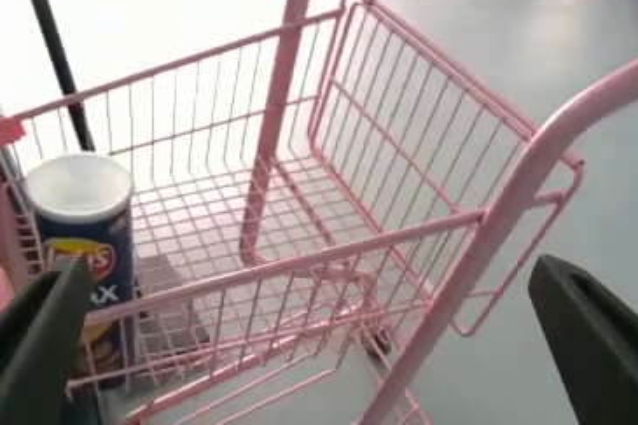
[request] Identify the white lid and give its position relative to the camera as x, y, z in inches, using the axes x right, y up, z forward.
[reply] (-4.6, 2.8, 14.6)
